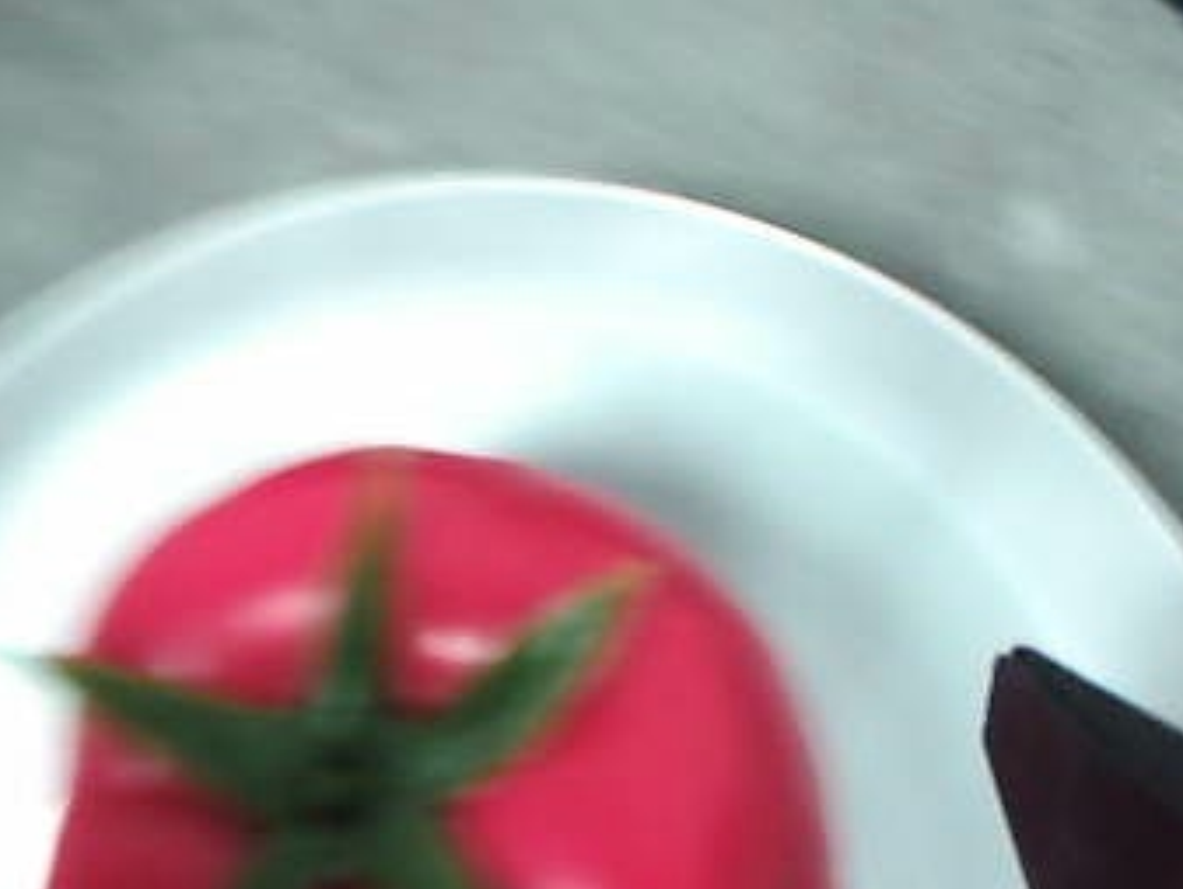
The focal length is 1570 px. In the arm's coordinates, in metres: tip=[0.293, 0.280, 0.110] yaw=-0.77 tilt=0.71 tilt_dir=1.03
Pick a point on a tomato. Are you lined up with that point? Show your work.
Tomato: at (432, 820)
Spot straight below the gripper: (439, 713)
Offset right in the image ≈ 0.000 m
Offset up in the image ≈ -0.008 m
Image right, in the arm's axes = (cos(yaw), sin(yaw)) = (cos(-0.77), sin(-0.77)) = (0.718, -0.696)
Image up, in the arm's axes = (-sin(yaw), cos(yaw)) = (0.696, 0.718)
Move = offset right * image right + offset up * image up = 0.000 * (0.718, -0.696) + (-0.008) * (0.696, 0.718) = (-0.006, -0.006) m
Goal = tip + move = (0.293, 0.280) + (-0.006, -0.006) = (0.287, 0.274) m
Length of the move = sqrt((-0.006)^2 + (-0.006)^2) = 0.008 m
Lined up (within 0.02 m)? 0.008 < 0.02, so yes
